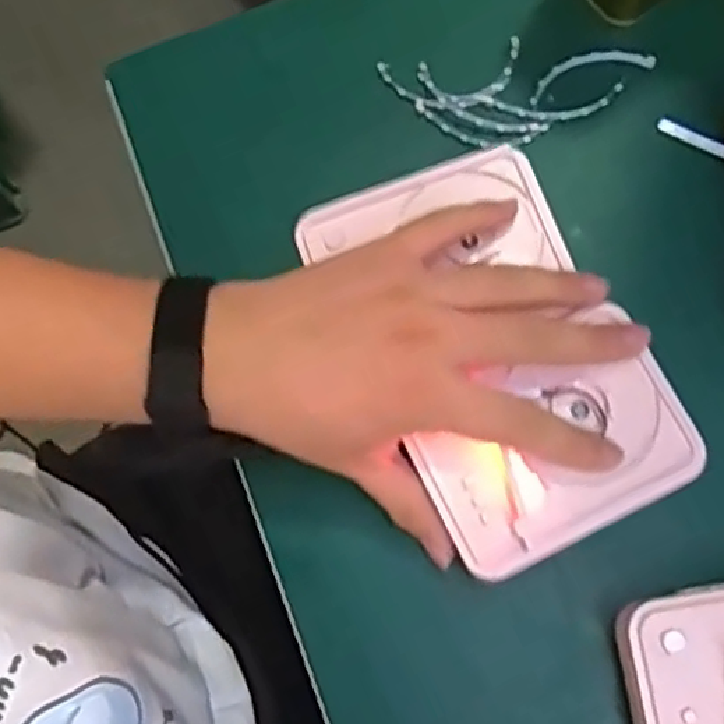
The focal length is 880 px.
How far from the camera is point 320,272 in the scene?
1.329ft

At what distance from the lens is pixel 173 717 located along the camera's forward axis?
16.83 inches

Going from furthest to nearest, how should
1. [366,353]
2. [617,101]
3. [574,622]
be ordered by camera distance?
[617,101]
[574,622]
[366,353]

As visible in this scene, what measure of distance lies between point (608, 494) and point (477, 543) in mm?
66

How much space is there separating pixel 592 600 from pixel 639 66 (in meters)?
0.299

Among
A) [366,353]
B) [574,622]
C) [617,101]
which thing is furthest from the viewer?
[617,101]

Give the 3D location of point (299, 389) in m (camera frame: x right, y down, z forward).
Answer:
(-0.027, 0.013, 0.390)

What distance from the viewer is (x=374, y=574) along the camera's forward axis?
44.6 centimetres

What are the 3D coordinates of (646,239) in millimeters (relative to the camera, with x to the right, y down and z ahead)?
(165, -71, 500)

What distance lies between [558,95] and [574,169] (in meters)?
0.043

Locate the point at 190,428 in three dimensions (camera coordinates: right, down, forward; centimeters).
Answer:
(-7.8, 3.1, 40.7)

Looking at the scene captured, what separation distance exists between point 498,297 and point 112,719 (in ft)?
0.830

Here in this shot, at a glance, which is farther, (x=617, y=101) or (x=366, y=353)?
(x=617, y=101)

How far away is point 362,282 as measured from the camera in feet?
1.305

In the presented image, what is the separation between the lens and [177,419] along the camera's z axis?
401mm

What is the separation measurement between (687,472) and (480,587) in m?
0.119

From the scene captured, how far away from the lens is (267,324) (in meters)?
0.392

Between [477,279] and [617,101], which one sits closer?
[477,279]

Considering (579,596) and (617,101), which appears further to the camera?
(617,101)

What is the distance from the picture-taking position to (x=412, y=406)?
38.5 cm

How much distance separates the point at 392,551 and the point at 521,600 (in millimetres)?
70

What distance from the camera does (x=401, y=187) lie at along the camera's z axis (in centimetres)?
45.0

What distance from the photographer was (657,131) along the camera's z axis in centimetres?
48.5
